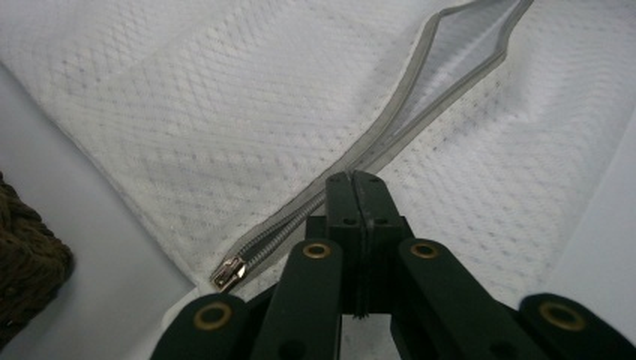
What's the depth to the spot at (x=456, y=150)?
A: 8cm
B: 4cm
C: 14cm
C

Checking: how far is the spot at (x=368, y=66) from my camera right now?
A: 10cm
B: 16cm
B

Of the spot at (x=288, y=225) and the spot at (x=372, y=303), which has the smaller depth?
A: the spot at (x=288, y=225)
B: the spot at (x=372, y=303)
B

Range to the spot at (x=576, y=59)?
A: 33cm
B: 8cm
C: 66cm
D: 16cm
D

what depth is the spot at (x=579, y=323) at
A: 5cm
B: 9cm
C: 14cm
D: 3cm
A

